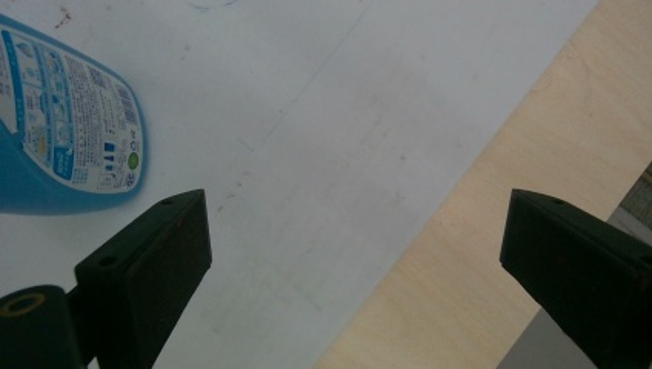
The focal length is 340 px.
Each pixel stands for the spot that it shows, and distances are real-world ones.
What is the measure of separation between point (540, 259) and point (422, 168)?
15.3cm

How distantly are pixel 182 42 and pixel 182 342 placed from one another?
0.20 m

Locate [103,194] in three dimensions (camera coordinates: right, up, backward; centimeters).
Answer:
(-12.2, -0.6, -18.3)

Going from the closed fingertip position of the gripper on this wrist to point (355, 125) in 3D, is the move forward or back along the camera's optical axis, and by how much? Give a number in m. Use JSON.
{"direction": "forward", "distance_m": 0.117}

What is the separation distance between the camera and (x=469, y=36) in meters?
0.23

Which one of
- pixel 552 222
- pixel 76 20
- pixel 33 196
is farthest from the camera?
pixel 76 20

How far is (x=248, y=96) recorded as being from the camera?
22.8 cm

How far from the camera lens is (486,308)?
0.794ft

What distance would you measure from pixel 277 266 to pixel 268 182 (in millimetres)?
58

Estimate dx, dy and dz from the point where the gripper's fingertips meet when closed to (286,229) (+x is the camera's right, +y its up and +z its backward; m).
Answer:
(-0.035, -0.025, -0.116)

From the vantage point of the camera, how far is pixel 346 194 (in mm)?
229

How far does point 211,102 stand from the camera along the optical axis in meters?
0.23

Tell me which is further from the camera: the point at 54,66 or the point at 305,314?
the point at 305,314

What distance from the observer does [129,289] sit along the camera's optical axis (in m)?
0.06

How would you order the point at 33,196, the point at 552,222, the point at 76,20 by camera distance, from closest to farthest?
the point at 552,222
the point at 33,196
the point at 76,20

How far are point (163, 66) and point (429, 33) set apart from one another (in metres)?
0.18

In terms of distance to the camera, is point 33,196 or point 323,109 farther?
point 323,109

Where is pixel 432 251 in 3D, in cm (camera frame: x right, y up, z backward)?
(7.8, -4.9, -24.1)

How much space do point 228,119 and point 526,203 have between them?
0.630 feet

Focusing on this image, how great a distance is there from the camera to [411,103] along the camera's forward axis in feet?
0.76

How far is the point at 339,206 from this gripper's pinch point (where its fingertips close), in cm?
11.7

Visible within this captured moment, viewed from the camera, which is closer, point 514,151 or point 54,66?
point 54,66

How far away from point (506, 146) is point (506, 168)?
0.051 feet

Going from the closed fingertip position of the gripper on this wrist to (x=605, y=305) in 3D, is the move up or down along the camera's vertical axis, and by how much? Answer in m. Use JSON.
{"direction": "down", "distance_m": 0.017}

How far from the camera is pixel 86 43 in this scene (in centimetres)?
22.5

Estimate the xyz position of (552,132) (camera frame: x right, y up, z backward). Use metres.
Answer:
(0.167, 0.038, -0.243)

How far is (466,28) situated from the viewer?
232 millimetres
